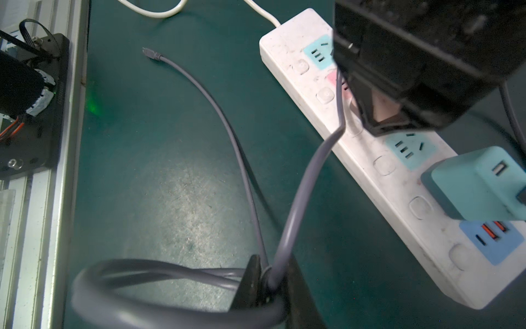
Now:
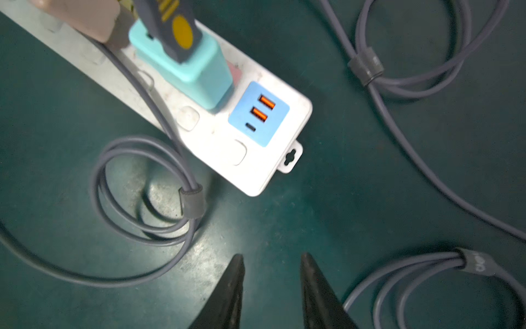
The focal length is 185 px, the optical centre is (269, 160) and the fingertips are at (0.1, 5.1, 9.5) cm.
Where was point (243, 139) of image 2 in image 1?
[471, 248]
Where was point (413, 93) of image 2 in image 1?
out of view
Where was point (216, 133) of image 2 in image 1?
[446, 232]
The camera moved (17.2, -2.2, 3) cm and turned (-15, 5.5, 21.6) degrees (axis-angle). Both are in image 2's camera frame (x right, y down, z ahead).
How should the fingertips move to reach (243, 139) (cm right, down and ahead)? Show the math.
Same point in image 1: (471, 248)
Lens distortion: small
With the camera's turn undone = (471, 248) rotated by (15, -5.5, -21.6) degrees = (437, 125)
Disparity in x = 437 - 243 = 194 px
Pixels from centre = 437 - 269 = 168 px
Depth = (focal length × move right - pixels from centre × move ahead) / disparity = (185 × 17.2 - 168 × 3) / 194 = (3182 - 504) / 194 = 2678 / 194 = 13.8 cm
Right of the camera ≈ -2.0 cm
Down from the camera ≈ -1.4 cm
Offset = (right, down, depth) - fingertips = (-2.0, -1.4, 13.8) - (0.1, 5.1, 9.5) = (-2.1, -6.5, 4.3) cm
Would the fingertips close on that exact spot? no
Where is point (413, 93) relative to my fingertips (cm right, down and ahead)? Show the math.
Same point in image 1: out of view, so can't triangulate
Depth by eye ≈ 15.2 cm
Right of the camera ≈ 11.8 cm
Down from the camera ≈ -5.1 cm
Offset = (right, down, depth) - fingertips = (11.8, -5.1, 15.2) - (0.1, 5.1, 9.5) = (11.7, -10.2, 5.7) cm
Would the fingertips close on that exact spot? no
